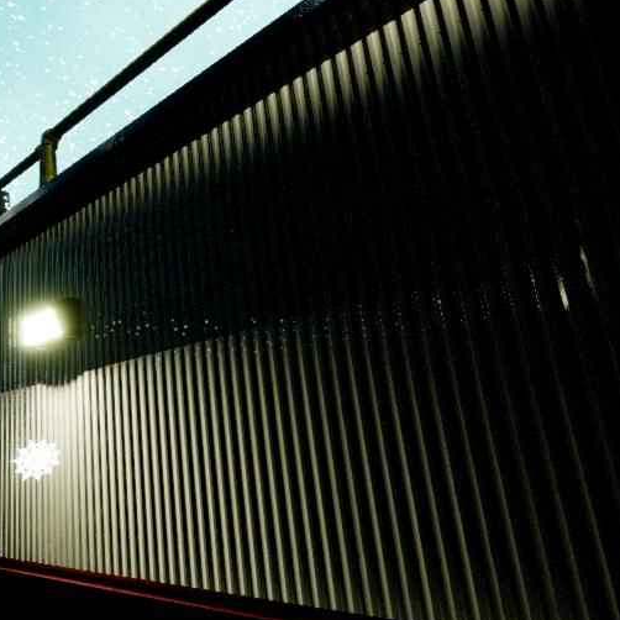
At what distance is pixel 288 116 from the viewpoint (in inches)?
77.3

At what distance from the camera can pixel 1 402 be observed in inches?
136

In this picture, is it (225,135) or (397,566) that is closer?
(397,566)

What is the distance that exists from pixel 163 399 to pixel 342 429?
1164mm

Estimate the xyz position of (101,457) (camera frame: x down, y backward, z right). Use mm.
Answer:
(919, -2617, -1284)

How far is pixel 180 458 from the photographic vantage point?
221cm

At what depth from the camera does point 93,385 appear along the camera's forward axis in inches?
108

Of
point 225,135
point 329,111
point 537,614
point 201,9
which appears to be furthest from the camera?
point 201,9

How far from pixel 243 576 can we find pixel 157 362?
1.20 meters

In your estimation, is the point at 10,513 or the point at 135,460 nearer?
the point at 135,460

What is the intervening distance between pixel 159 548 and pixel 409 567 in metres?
1.45

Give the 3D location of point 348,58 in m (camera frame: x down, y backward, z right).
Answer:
(-1.16, -1.78, 0.19)

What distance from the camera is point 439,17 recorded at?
5.08ft

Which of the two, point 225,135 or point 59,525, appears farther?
point 59,525

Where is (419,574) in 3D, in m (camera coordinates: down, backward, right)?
(0.97, -1.45, 0.41)

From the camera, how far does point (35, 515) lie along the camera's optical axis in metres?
3.01

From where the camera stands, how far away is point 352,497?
162 centimetres

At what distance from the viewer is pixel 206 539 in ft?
6.76

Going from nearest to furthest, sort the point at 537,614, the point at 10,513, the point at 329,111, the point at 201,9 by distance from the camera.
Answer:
the point at 537,614
the point at 329,111
the point at 201,9
the point at 10,513

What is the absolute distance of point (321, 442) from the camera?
5.66ft

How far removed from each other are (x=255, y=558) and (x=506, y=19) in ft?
8.18

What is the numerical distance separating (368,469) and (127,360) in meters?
1.69

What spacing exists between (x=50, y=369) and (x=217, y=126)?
2160 millimetres
